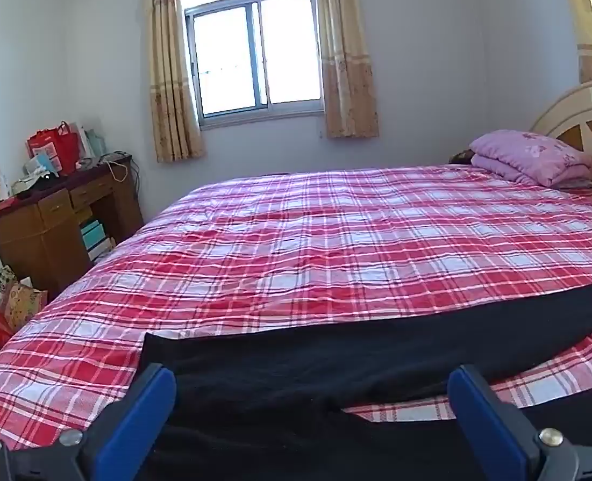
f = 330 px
Say whether the black fabric pants seen at (320, 368) sits closer to the lens than the red-and-white plaid bed seen at (347, 239) does. Yes.
Please verify whether the lens is less than 70 centimetres from pixel (459, 199). No.
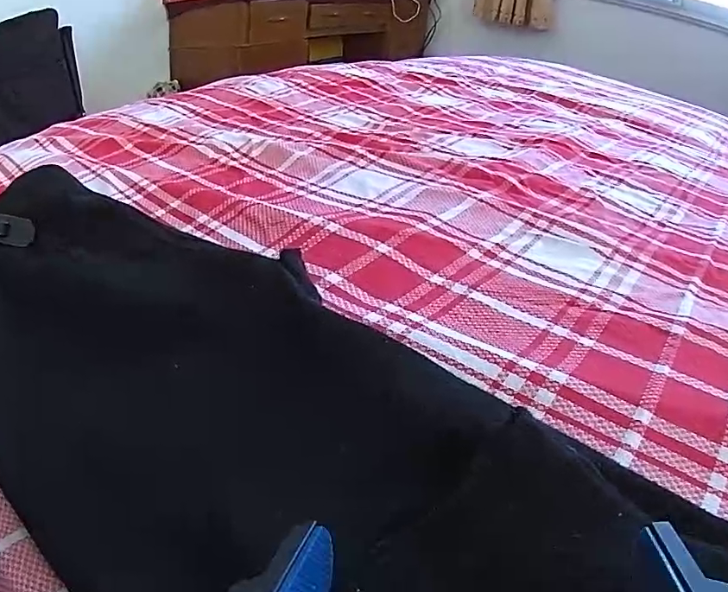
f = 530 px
Say whether pixel (282, 240) sits closer to the lens than the brown desk seen at (294, 22) does. Yes.
Please verify whether the lens is less than 9 centimetres from pixel (427, 576). No.
